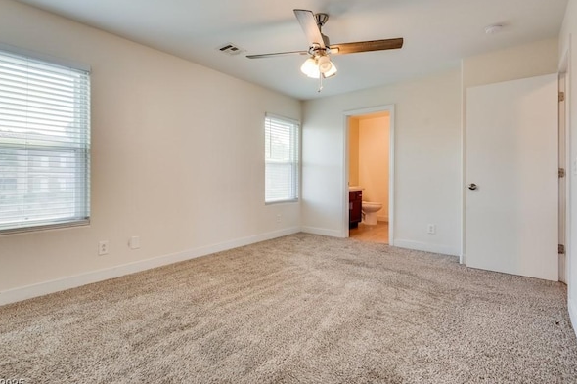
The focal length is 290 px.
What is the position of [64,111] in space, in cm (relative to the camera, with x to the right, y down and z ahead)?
(-202, -72, 255)

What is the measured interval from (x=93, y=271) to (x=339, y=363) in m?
2.46

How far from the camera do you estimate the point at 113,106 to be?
9.38 feet

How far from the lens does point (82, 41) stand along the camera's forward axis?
2.63 meters

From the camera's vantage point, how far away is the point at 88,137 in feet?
8.83

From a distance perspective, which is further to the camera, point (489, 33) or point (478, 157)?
point (478, 157)

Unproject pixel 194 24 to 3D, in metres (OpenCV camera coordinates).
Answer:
(-0.88, -1.55, 2.63)

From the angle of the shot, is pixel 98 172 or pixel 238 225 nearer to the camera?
pixel 98 172

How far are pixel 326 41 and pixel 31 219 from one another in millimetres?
2912

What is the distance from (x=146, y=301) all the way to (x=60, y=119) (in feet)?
5.83

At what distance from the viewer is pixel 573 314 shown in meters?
2.06

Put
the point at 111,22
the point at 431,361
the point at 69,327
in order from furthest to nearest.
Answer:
the point at 111,22 → the point at 69,327 → the point at 431,361

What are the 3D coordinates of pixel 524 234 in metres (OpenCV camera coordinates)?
(2.45, 0.44, 3.06)

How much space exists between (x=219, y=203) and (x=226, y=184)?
295 mm

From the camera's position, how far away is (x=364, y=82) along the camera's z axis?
13.9ft

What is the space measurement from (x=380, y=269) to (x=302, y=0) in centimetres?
273

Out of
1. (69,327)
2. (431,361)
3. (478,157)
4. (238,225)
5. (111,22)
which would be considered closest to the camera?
(431,361)

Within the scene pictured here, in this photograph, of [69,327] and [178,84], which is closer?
[69,327]

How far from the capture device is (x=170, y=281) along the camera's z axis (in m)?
2.82

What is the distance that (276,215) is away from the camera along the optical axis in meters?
4.88

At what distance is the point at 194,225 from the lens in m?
3.65

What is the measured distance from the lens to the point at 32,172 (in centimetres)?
240

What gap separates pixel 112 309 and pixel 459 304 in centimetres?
275
